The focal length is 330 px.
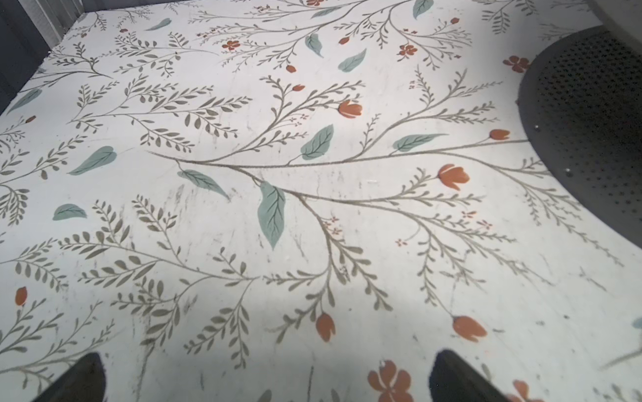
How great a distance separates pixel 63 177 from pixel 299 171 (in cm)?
15.5

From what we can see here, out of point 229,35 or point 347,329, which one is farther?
point 229,35

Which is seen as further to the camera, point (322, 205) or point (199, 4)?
point (199, 4)

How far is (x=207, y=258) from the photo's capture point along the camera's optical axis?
16.4cm

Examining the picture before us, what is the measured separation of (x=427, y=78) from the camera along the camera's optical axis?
0.780ft

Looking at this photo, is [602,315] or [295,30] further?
[295,30]

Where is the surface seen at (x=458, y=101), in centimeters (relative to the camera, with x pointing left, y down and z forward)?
(-8.4, -5.9, 22.4)

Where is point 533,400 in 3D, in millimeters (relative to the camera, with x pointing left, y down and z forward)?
(-73, 65, 136)

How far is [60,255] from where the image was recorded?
164 mm

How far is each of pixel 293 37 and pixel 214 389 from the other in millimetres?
245

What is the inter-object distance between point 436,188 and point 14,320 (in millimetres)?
223

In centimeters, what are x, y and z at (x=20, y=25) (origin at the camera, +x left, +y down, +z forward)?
(32.4, -17.6, 30.1)

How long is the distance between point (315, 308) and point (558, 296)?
0.099 metres

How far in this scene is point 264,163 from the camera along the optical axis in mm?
198

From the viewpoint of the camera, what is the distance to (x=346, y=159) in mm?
199

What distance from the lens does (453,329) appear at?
149 millimetres

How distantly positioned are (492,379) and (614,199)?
10.4 cm

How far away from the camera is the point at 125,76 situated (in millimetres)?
254

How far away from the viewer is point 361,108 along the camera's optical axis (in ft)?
0.731

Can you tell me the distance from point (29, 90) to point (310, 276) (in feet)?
0.954

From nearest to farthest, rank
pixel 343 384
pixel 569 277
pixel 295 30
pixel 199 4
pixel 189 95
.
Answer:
1. pixel 343 384
2. pixel 569 277
3. pixel 189 95
4. pixel 295 30
5. pixel 199 4

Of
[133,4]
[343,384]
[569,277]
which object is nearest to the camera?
[343,384]

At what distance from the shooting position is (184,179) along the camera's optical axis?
0.631 feet
